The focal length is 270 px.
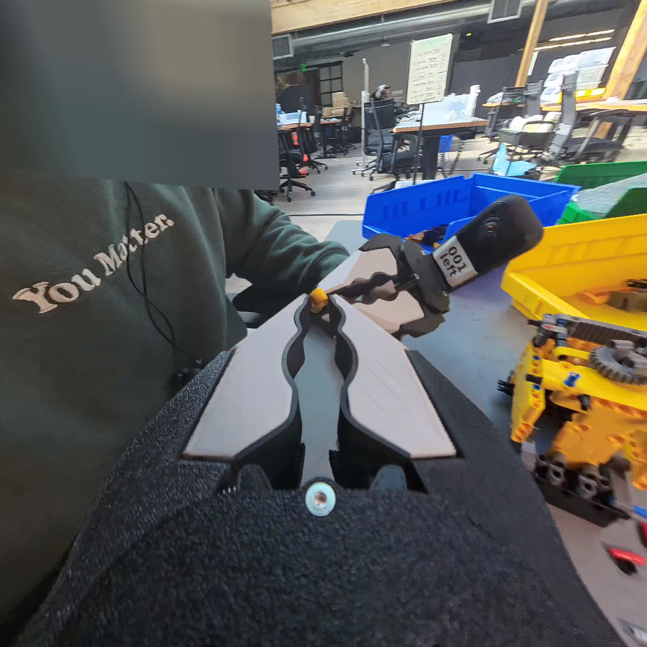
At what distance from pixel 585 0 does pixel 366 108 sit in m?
4.849

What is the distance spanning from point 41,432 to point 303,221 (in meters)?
3.127

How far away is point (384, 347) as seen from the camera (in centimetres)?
9.7

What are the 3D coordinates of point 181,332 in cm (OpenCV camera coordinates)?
(-13.0, 0.8, 24.8)

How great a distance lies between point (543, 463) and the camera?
0.186 meters

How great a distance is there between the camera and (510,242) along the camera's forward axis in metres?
0.201

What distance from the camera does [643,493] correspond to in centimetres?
19.4

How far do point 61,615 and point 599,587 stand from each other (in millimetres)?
259

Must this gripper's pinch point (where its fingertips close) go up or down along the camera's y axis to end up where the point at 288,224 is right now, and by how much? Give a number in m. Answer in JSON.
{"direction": "up", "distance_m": 0.141}

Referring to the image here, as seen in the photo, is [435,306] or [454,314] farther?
[454,314]

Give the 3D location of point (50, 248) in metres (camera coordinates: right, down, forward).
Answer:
(-0.159, -0.043, 0.158)

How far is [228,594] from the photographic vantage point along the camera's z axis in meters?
0.041

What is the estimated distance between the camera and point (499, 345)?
0.321 meters

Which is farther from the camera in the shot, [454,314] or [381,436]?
[454,314]

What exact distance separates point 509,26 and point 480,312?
784.5 cm

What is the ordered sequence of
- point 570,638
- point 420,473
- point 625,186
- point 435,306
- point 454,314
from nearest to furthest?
point 570,638 < point 420,473 < point 435,306 < point 454,314 < point 625,186

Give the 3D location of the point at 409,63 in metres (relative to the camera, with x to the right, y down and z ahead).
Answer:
(0.556, -1.676, 1.752)

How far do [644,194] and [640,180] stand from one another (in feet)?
0.076

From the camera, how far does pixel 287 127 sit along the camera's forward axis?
3800mm

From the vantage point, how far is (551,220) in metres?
0.470

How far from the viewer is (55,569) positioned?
0.552 feet

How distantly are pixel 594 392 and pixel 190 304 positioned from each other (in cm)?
30.3

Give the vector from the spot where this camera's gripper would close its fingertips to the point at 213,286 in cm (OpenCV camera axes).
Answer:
(-11.2, -2.3, 12.3)

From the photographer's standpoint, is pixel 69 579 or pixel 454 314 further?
pixel 454 314

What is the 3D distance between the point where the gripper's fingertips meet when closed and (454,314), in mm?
286

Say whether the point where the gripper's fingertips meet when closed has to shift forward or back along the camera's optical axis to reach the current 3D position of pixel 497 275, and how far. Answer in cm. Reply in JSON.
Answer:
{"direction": "forward", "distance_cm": 29.4}

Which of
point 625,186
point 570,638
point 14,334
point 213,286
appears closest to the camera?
point 570,638
